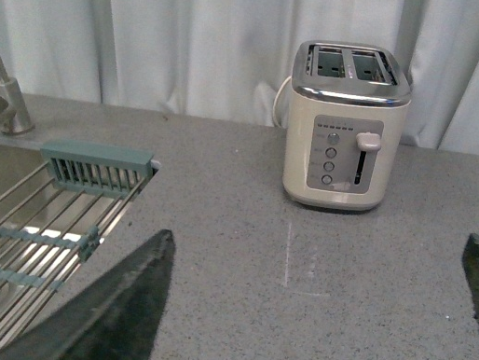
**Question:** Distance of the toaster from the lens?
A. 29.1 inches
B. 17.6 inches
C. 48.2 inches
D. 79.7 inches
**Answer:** B

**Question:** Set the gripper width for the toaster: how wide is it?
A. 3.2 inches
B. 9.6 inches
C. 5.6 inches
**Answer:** C

